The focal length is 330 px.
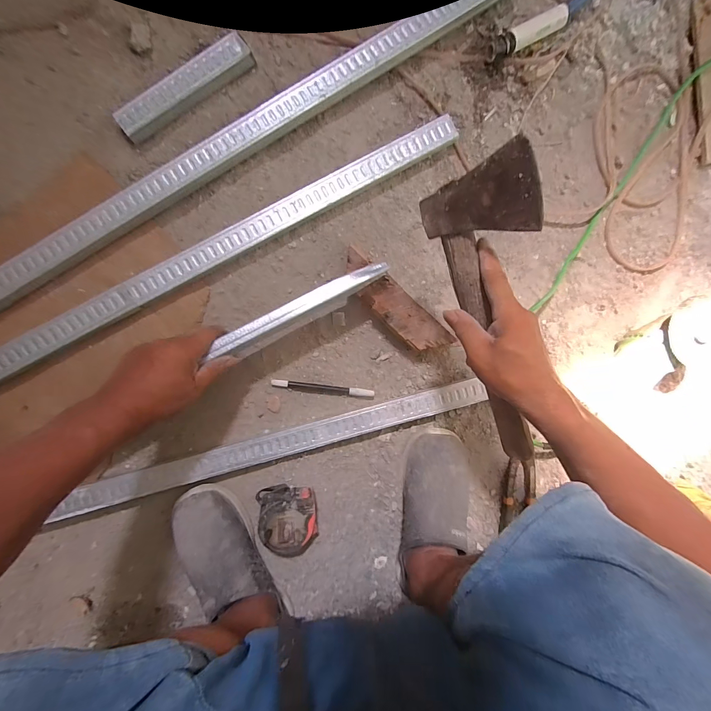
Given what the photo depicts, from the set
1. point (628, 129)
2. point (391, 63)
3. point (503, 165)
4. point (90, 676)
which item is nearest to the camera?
point (90, 676)

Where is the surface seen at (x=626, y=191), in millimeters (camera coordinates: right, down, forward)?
(420, -254, 519)

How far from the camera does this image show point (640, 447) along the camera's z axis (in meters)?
0.556

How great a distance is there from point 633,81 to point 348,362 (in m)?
0.599

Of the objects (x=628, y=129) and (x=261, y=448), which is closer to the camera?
(x=261, y=448)

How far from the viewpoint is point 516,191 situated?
27.0 centimetres

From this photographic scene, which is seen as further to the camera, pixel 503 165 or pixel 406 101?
pixel 406 101

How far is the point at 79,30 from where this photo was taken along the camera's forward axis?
40.1 centimetres

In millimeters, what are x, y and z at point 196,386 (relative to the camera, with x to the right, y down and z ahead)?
(-175, 34, 366)

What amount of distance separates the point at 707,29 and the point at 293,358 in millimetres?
775

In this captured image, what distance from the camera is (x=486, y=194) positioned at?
0.287 m

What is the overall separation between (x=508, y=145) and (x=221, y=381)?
1.389 ft

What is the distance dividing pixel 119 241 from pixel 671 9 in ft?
2.789

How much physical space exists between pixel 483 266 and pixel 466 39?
0.381 meters

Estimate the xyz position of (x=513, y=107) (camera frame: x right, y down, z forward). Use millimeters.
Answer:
(228, -358, 483)

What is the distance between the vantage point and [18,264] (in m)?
0.395

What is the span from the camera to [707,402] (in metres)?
0.558

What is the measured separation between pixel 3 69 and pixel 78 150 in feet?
0.355

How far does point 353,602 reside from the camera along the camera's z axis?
0.517 meters

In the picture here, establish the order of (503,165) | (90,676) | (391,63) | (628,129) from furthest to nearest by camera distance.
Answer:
(628,129) > (391,63) > (503,165) > (90,676)

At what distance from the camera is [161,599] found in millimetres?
475

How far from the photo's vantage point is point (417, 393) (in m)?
0.477
